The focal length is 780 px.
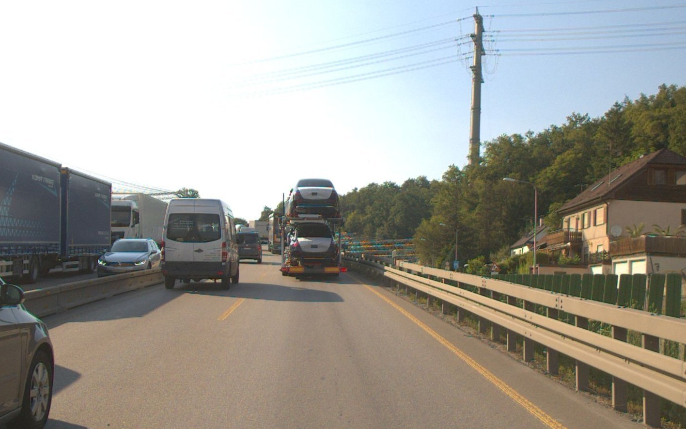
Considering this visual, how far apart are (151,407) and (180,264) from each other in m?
15.4

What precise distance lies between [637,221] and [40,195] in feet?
151

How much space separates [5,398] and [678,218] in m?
60.1

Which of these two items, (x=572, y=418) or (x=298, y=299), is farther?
(x=298, y=299)

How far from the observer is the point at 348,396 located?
7501 mm

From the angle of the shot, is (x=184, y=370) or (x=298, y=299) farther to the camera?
(x=298, y=299)

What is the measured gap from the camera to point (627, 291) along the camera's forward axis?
13.4 m

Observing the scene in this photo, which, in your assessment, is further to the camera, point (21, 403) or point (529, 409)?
point (529, 409)

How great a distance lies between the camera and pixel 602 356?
23.8ft

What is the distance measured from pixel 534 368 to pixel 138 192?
1547 inches

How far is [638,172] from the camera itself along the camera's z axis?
58597mm

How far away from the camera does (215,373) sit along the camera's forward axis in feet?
28.9

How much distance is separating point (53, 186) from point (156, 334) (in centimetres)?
1658

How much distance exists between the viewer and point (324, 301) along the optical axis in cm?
1934

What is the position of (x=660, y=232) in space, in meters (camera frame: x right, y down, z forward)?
(23.62, 1.31, 58.73)

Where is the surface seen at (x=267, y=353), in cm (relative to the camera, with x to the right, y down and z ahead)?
(-100, 176, 1035)

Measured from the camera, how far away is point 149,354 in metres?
10.2

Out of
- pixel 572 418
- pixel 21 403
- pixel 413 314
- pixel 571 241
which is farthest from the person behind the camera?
pixel 571 241

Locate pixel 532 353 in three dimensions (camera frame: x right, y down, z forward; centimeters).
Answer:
(250, 175, 1034)

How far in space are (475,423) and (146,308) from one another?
11.7 meters

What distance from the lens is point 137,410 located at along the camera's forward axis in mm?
6767

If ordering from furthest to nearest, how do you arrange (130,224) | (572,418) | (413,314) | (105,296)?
(130,224) > (105,296) > (413,314) > (572,418)

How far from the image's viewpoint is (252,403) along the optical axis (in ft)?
23.8
